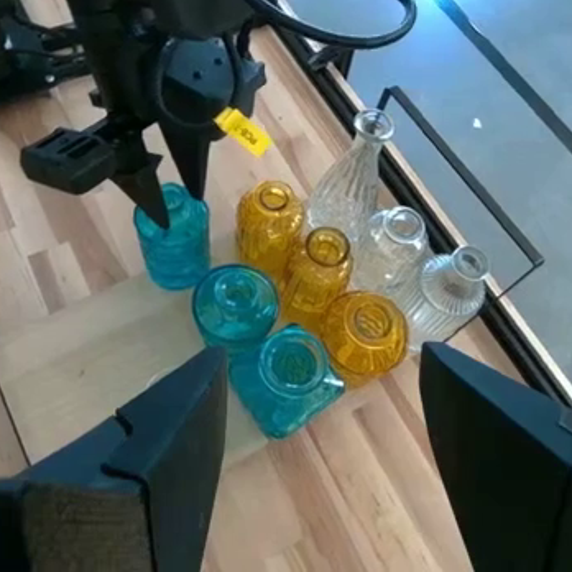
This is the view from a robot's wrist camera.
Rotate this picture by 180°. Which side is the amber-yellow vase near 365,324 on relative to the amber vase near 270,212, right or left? Left.
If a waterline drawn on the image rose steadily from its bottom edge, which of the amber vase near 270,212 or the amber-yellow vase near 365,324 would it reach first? The amber-yellow vase.
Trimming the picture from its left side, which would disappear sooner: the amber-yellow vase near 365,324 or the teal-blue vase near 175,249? The teal-blue vase.
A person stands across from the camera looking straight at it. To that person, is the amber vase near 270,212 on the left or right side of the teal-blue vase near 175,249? Left.
